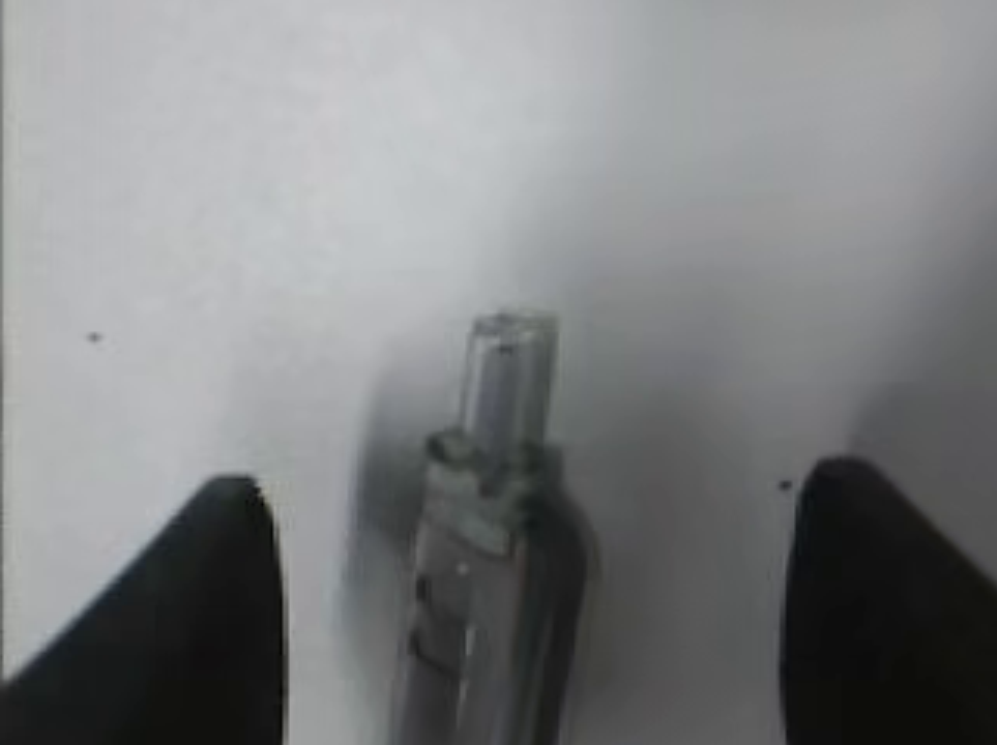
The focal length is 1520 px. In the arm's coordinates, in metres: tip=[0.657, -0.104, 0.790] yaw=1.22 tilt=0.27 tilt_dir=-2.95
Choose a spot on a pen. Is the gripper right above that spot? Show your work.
Pen: pixel (473, 675)
Going straight down, the gripper lands at: (540, 575)
Offset right in the picture ≈ -0.005 m
Offset up in the picture ≈ -0.008 m
Picture right, in the arm's axes = (cos(yaw), sin(yaw)) = (cos(1.22), sin(1.22)) = (0.344, 0.939)
Picture up, in the arm's axes = (-sin(yaw), cos(yaw)) = (-0.939, 0.344)
Move = offset right · picture right + offset up · picture up = -0.005 · (0.344, 0.939) + (-0.008) · (-0.939, 0.344) = (0.006, -0.007) m
New position = tip + move = (0.657, -0.104) + (0.006, -0.007) = (0.663, -0.111) m
Length of the move = √(0.006² + (-0.007)²) = 0.009 m
Lined up (within 0.02 m)? 0.009 < 0.02, so yes
